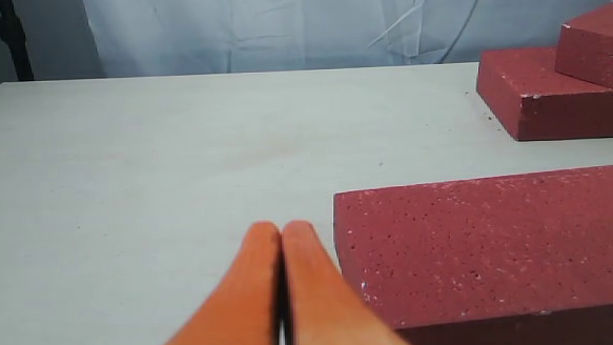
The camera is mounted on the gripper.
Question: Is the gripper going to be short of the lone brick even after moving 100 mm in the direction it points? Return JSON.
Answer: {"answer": true}

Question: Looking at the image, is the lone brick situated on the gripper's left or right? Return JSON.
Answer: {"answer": "right"}

